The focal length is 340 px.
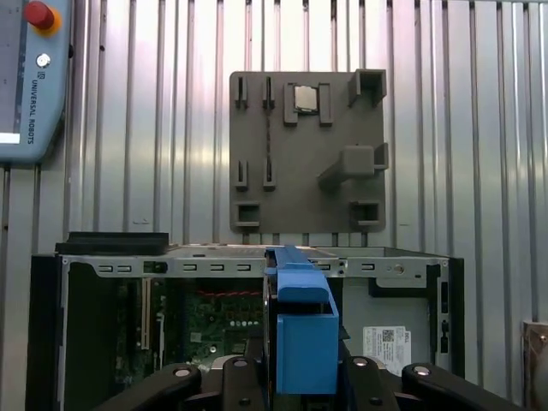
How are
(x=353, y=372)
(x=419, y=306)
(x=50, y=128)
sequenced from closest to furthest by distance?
(x=353, y=372), (x=419, y=306), (x=50, y=128)

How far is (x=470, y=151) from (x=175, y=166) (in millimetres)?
406

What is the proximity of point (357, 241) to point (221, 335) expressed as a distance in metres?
0.22

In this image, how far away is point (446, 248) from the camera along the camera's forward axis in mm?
462

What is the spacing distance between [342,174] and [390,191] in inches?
6.77

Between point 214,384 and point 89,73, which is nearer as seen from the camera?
point 214,384

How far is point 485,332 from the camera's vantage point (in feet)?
1.50

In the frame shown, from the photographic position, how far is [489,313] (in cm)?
45.9

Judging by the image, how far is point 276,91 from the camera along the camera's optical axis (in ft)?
1.49

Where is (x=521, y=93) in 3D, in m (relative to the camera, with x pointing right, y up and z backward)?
(0.355, 0.165, -0.477)

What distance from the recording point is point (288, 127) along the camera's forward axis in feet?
1.49

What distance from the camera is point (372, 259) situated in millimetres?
286

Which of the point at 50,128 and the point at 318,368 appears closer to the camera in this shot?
the point at 318,368

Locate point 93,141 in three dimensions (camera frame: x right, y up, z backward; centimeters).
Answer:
(-24.0, 9.1, -45.5)

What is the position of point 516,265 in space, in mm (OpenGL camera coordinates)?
(337, -76, -463)

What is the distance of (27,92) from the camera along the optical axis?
41.7cm

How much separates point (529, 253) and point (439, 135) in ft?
0.67

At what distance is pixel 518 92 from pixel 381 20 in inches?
8.67

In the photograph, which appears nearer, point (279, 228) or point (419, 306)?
point (419, 306)

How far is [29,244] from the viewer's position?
0.45 metres

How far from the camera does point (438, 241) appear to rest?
0.46 metres

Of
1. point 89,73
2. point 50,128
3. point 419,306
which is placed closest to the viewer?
point 419,306

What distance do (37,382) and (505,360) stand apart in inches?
21.37
